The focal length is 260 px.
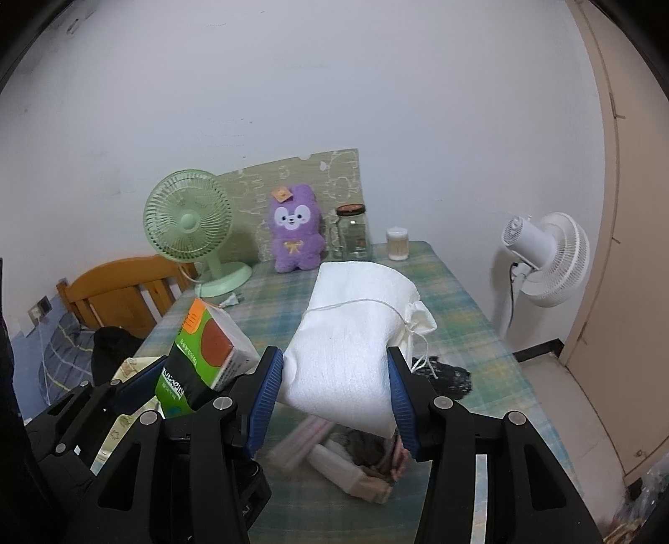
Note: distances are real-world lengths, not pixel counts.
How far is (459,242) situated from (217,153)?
0.762 metres

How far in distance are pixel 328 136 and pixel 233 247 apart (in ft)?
1.386

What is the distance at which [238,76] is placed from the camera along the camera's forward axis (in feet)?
1.577

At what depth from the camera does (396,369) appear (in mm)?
96

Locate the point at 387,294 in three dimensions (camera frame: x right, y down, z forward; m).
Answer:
(0.029, 0.003, 0.134)

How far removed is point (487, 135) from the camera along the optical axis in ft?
1.812

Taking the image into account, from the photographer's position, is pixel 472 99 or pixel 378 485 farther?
pixel 472 99

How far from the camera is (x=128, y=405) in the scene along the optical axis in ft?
0.337

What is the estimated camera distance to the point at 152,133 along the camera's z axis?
53.4 centimetres

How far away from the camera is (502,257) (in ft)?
2.442

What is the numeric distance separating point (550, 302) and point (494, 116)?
555 mm

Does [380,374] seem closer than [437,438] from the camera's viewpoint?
No

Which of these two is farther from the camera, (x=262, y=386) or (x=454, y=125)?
(x=454, y=125)

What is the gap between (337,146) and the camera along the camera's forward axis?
59.9 cm

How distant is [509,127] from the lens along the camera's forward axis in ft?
1.733

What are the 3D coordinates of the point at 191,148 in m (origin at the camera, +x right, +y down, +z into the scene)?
(-0.402, -0.399, 0.577)

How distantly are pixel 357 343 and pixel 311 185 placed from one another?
61.8 cm
